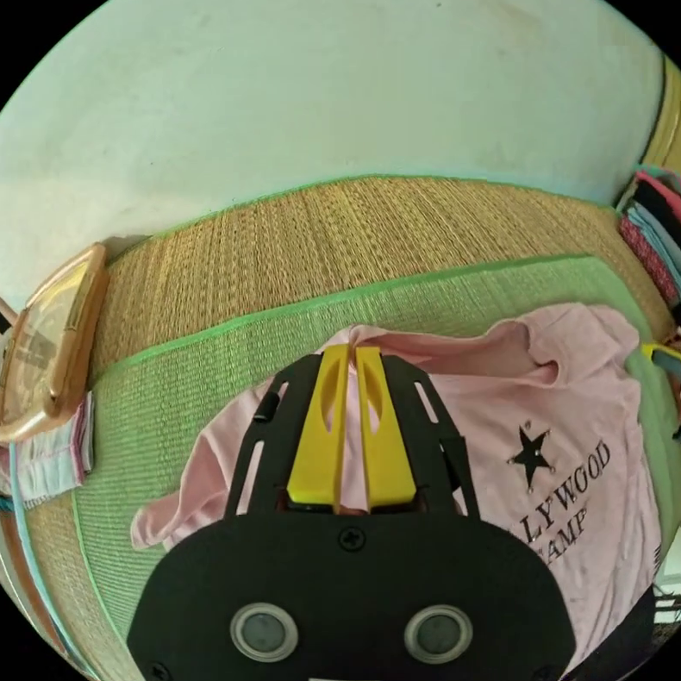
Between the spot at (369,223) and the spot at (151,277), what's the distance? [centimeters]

46 cm.

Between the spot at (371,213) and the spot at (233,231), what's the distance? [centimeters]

29 cm.

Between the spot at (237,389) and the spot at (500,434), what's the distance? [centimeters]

35 cm.

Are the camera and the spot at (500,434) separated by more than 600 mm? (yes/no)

No.

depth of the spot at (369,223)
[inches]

18 in.

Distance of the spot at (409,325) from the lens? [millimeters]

342 mm.

